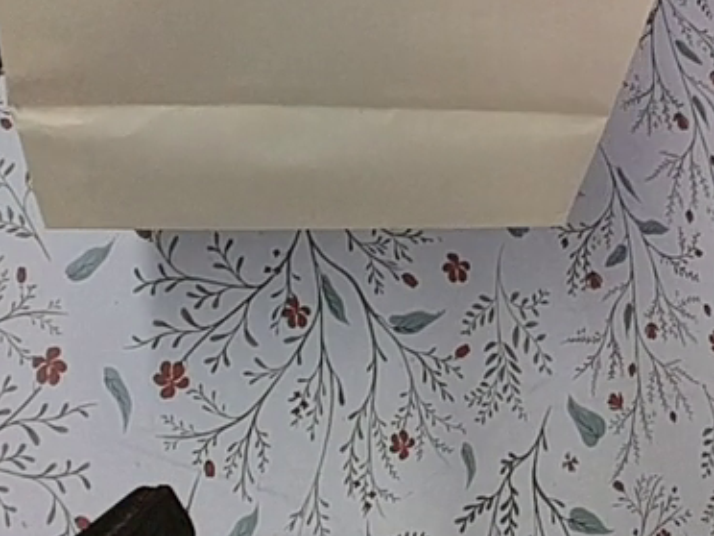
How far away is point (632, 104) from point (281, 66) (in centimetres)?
33.5

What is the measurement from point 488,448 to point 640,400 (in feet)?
0.356

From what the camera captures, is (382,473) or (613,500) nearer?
(382,473)

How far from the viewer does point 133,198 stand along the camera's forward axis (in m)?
0.233

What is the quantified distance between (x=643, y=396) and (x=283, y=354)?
0.223 metres

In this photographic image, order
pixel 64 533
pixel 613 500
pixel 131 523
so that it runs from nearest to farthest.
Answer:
pixel 131 523, pixel 64 533, pixel 613 500

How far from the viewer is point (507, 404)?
357 millimetres

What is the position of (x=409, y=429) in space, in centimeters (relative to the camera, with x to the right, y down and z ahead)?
(2.7, 8.6, 34.1)

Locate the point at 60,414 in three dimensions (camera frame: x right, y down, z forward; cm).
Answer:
(-14.8, 7.5, 30.1)

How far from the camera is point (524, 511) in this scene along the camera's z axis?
34.2cm

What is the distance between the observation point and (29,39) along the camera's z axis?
0.180m

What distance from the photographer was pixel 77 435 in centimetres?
30.1

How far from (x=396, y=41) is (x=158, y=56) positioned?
2.98 inches

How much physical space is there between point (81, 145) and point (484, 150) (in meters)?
0.146

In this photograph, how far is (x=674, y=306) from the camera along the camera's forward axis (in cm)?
40.1

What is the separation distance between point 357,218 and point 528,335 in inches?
6.50

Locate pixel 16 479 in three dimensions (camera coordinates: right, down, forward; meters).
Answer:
(-0.170, 0.107, 0.287)

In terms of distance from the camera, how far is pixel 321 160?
0.230m

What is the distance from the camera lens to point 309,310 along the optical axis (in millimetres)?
346

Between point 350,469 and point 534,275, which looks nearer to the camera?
point 350,469

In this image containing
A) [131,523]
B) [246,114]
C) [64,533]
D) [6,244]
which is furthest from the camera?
[6,244]

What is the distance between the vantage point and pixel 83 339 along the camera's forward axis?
314mm

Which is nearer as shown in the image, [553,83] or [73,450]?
[553,83]
